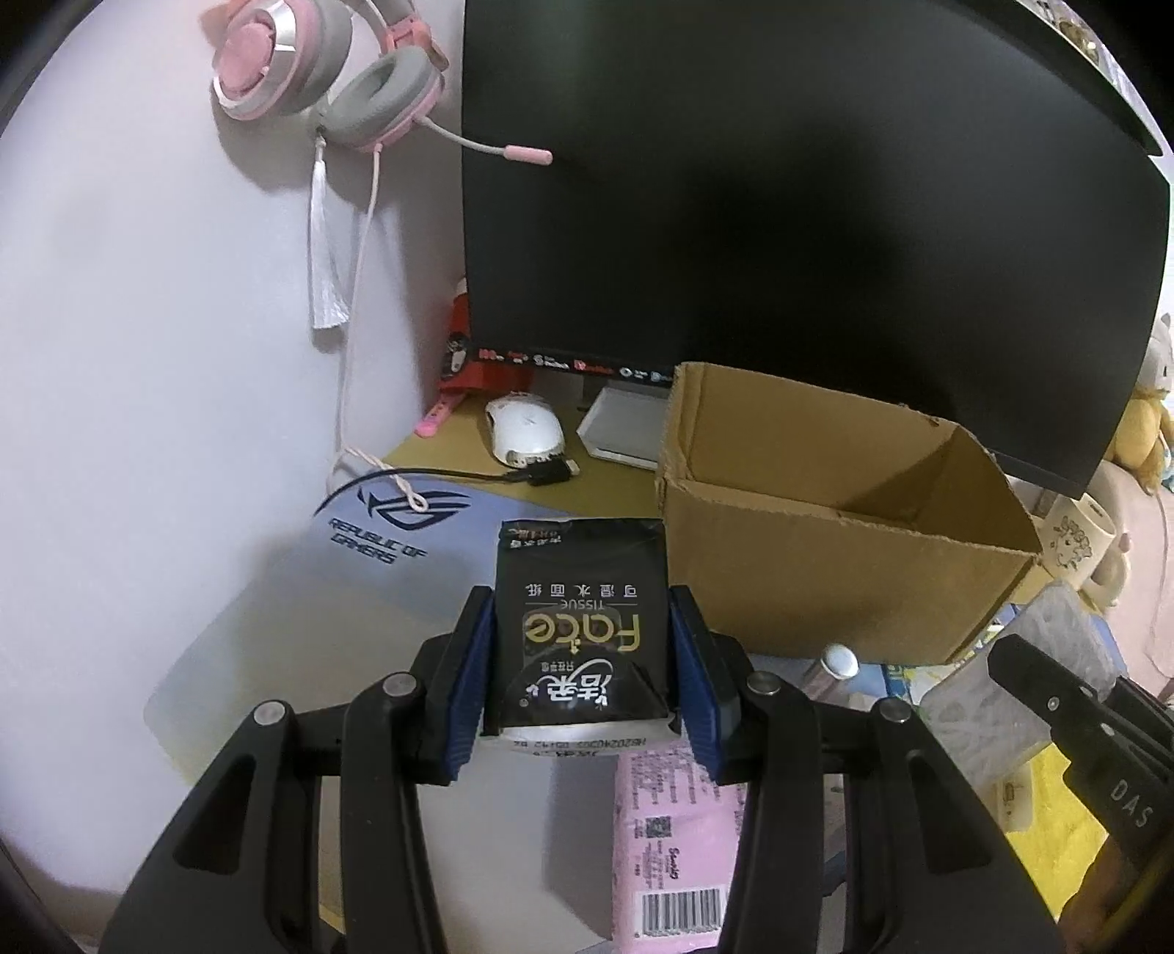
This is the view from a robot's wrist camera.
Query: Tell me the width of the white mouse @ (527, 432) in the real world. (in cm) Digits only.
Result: 6.0
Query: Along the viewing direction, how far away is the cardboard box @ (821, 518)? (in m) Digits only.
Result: 0.169
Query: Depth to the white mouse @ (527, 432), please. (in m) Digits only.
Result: 0.385
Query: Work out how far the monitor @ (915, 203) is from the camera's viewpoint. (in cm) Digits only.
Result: 18.7
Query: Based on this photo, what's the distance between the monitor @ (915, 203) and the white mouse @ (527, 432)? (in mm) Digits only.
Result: 352
